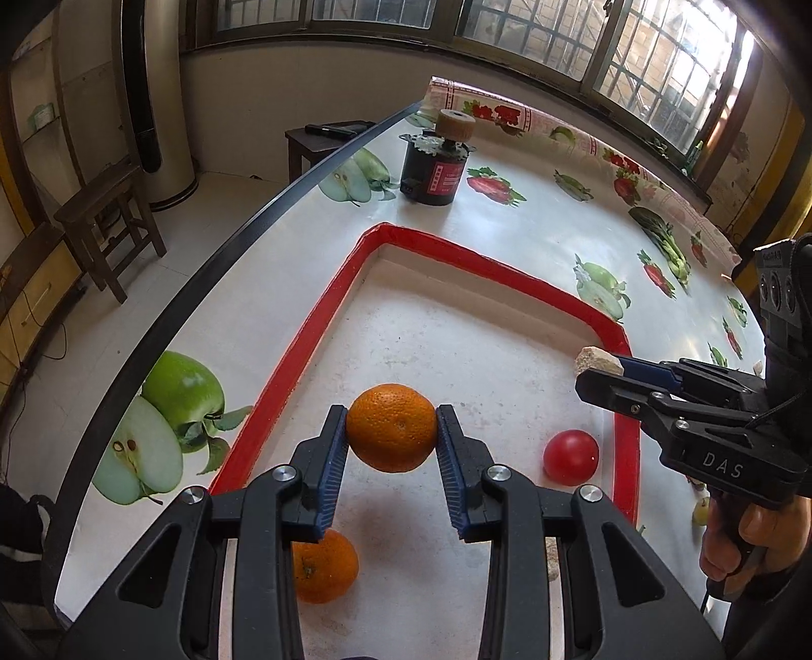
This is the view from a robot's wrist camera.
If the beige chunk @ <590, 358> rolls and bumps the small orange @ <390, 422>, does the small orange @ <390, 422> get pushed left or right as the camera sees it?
left
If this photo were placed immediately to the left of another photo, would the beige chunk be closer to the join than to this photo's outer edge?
yes
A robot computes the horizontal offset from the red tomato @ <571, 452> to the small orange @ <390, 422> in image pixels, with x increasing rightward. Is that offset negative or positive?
negative
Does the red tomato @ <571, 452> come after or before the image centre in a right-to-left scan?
before
